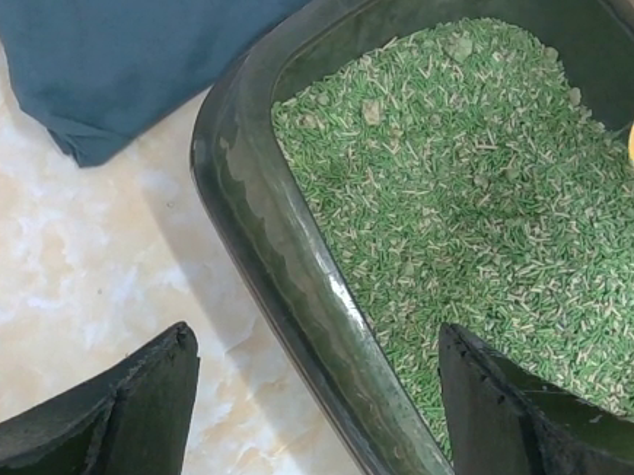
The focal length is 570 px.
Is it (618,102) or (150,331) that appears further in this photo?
(618,102)

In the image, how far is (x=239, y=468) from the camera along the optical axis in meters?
0.30

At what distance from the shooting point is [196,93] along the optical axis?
35.1cm

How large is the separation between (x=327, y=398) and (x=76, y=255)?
167mm

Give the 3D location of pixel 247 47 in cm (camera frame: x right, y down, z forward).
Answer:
(-4.3, -11.6, 35.4)

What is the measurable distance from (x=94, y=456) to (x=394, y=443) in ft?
0.59

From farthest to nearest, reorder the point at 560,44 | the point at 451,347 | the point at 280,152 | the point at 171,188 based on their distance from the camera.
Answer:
the point at 560,44 → the point at 171,188 → the point at 280,152 → the point at 451,347

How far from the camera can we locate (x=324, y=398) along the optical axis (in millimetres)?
255

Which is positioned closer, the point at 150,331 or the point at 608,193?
the point at 150,331

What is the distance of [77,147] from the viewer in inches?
12.64

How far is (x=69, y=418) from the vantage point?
84 millimetres

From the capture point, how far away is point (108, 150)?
0.33m

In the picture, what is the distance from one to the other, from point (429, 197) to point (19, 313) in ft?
0.79

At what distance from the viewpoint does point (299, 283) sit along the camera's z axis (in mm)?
254

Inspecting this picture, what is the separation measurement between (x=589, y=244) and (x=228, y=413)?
23.0 cm

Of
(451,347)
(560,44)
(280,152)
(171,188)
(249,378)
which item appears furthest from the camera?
(560,44)

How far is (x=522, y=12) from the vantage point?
36.0 centimetres

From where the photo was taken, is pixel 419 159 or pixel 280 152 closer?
pixel 280 152

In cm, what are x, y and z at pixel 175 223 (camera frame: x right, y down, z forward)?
(-8.2, -0.8, 33.1)

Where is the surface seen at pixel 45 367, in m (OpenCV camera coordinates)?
(-0.147, 0.070, 0.302)

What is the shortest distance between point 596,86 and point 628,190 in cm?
6.7

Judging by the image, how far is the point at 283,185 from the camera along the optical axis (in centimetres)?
23.6
